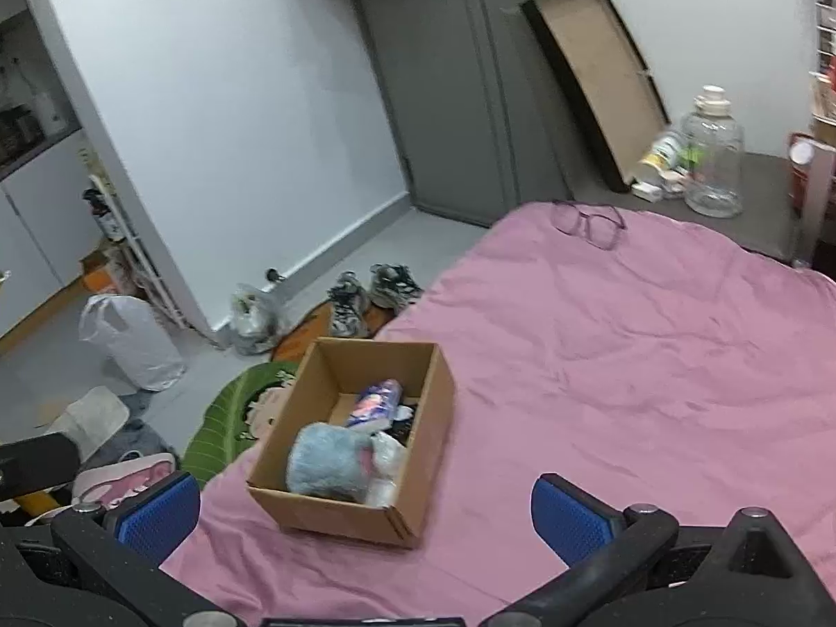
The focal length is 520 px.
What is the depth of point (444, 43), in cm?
136.1
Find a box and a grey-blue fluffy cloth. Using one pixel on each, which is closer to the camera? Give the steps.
Box: at (339, 367), depth ≈ 63.0 cm
Grey-blue fluffy cloth: at (331, 458), depth ≈ 46.9 cm
Comparison: 46.9 < 63.0
Closer: grey-blue fluffy cloth
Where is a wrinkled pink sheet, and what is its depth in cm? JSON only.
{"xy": [682, 371], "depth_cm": 52.6}
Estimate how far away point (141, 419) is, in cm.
149.6
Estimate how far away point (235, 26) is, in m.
1.266
